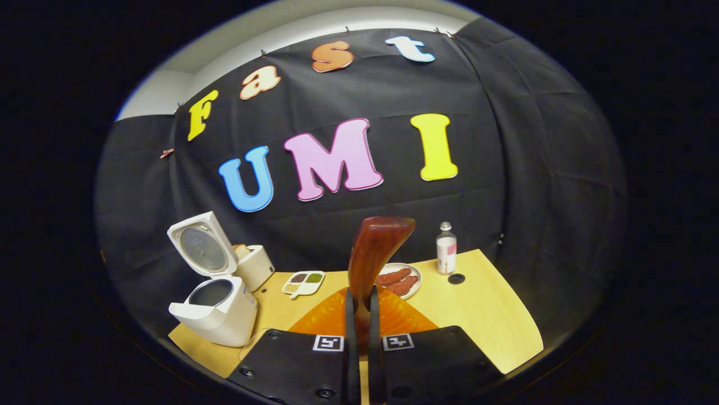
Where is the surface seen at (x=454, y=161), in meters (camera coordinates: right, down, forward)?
(0.378, -0.204, 0.639)

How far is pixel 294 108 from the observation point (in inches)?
25.34

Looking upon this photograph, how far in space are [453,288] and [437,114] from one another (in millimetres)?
714

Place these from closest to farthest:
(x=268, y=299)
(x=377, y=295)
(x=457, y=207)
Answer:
(x=377, y=295) < (x=268, y=299) < (x=457, y=207)

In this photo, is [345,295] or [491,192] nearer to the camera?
[345,295]

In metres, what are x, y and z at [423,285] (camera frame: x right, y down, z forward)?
(0.194, 0.278, 0.485)

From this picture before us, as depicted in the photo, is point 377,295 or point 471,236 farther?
point 471,236

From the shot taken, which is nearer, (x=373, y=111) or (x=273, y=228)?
(x=373, y=111)

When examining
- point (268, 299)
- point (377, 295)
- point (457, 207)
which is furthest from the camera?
point (457, 207)

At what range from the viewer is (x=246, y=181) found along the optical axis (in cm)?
74.5

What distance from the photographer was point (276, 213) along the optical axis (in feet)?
2.529

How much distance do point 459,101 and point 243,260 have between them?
1.178m

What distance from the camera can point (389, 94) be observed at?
1.961 feet

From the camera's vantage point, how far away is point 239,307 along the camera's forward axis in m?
0.344

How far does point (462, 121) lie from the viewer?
23.32 inches

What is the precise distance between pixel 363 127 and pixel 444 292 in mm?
699

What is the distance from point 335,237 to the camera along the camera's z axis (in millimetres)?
769

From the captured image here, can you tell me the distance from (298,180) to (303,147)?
0.159 metres

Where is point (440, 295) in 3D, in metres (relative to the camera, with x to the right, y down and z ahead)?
(0.225, 0.285, 0.413)

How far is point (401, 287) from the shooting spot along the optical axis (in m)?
0.485

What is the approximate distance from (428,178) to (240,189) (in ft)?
2.865

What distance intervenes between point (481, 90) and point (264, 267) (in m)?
1.385

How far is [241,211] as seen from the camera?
2.580 ft
